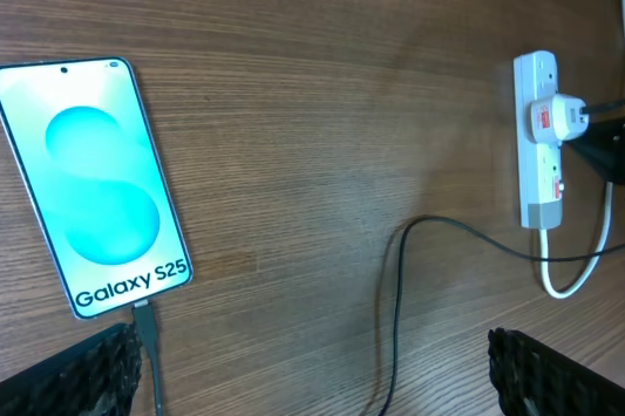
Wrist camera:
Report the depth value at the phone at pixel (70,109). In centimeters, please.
21.4 cm.

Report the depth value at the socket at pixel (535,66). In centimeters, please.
42.2 cm.

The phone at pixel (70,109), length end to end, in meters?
0.143 m.

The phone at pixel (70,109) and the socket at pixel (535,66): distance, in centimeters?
44.7 cm.

